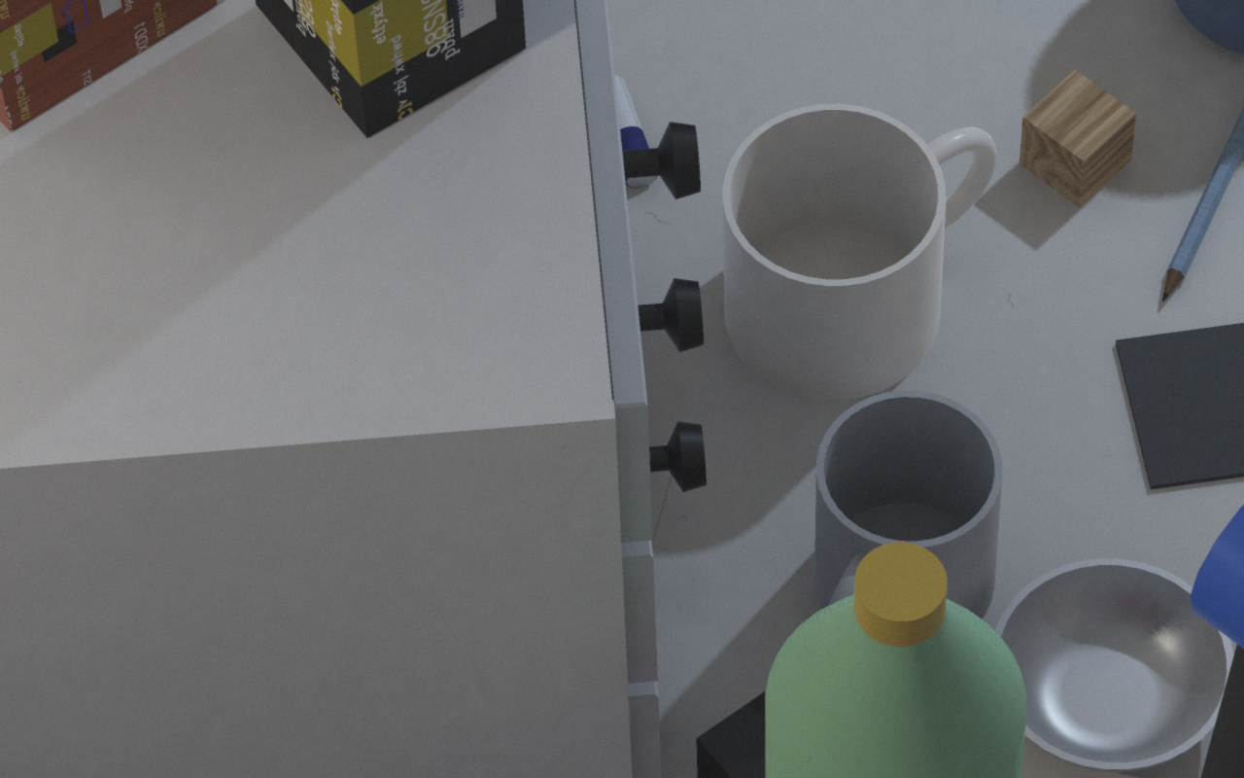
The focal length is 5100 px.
Check whether the distance from the camera to the bowl @ [1115, 664] exceeds 2.9m.
(1) No (2) Yes
Answer: 1
Which is nearer to us in this shot, the spot at pixel [95, 447] or the mug @ [909, 493]?
(1) the mug @ [909, 493] (2) the spot at pixel [95, 447]
Answer: 2
Give the 3D distance separating the block @ [1077, 138] and the mug @ [909, 493].
(1) 0.10m (2) 0.31m (3) 0.17m
Answer: 3
Distance between the spot at pixel [964, 577] and the spot at pixel [904, 352] please
(1) 0.23m (2) 0.40m (3) 0.13m
Answer: 3
What distance is there between the spot at pixel [1221, 162] and the bowl @ [1115, 664]?
(1) 0.24m (2) 0.51m
Answer: 1
Next: the spot at pixel [250, 7] or the spot at pixel [1221, 162], which is closer to the camera?
(1) the spot at pixel [1221, 162] (2) the spot at pixel [250, 7]
Answer: 2
